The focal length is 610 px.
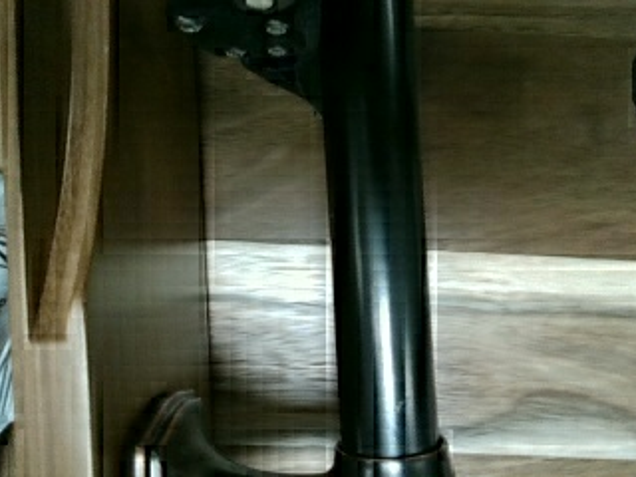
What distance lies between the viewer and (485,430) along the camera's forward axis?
20.0cm

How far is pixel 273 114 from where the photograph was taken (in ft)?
0.659

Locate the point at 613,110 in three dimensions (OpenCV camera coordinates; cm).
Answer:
(9.9, -4.3, 19.9)

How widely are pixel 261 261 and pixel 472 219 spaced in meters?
0.071

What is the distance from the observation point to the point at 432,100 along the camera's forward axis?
0.659ft

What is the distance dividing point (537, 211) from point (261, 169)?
92 millimetres

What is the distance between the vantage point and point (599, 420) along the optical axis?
199 millimetres

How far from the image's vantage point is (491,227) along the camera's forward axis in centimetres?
20.0

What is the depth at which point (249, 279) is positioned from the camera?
0.658 ft

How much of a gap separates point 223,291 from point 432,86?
0.096 metres

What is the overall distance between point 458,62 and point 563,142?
0.044 metres

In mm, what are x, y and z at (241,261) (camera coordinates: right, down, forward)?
(-25, 7, 201)

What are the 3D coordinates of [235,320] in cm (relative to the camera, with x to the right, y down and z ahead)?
(-2.6, 2.7, 20.0)

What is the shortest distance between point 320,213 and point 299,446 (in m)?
0.075

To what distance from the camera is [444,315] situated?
0.200 meters

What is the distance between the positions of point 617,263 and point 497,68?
76mm

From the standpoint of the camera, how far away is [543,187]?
20.0cm

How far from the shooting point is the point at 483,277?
0.657 ft
